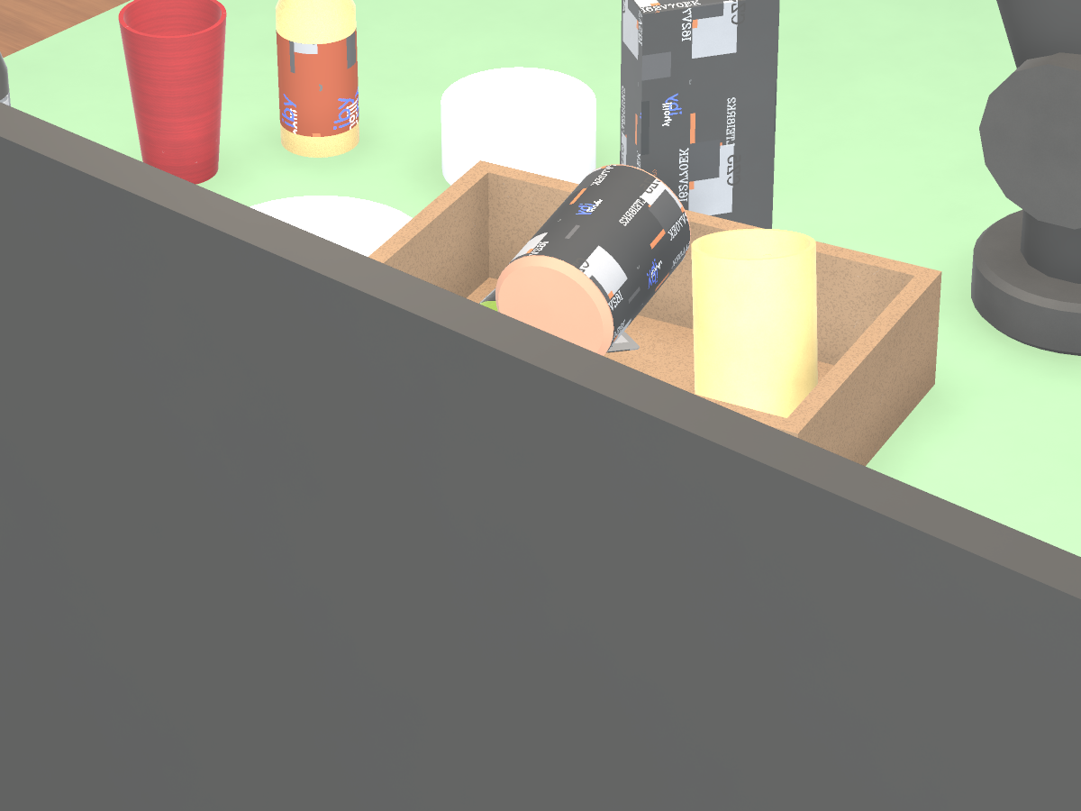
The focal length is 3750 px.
- the mug located at <755, 318> observed depth (meters): 2.1
- the cup located at <177, 82> range from camera (meters): 2.4
- the can located at <597, 258> depth from viewpoint (meters): 2.1
